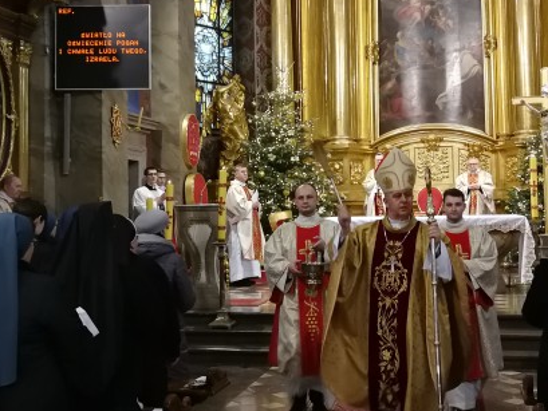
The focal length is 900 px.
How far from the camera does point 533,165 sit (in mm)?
11090

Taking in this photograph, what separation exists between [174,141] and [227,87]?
7.90 ft

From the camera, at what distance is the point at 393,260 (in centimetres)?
609

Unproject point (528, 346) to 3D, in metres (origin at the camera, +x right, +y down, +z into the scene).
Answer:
(2.58, 1.42, 9.15)

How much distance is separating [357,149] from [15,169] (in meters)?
8.77

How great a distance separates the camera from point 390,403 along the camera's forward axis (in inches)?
231

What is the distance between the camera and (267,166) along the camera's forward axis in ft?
53.5

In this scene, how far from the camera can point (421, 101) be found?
18.5m

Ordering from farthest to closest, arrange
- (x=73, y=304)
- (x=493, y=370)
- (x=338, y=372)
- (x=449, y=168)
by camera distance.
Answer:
(x=449, y=168) → (x=493, y=370) → (x=338, y=372) → (x=73, y=304)

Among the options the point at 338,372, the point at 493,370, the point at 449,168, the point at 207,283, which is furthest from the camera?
the point at 449,168

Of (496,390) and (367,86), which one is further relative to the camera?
(367,86)

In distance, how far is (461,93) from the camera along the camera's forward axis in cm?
1831

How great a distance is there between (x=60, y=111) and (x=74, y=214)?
7712mm

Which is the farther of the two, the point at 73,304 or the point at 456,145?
the point at 456,145

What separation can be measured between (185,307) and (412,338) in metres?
1.48

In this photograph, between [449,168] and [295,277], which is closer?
[295,277]

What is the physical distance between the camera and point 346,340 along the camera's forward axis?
618 centimetres

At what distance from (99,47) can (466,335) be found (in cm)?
681

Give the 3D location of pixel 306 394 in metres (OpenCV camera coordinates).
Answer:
(0.25, 1.46, 7.05)

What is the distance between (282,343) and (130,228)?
2.45m

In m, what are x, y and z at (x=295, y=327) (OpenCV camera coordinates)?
(0.17, 0.93, 6.95)

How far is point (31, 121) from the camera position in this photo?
36.9 ft

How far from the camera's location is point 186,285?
5.99m
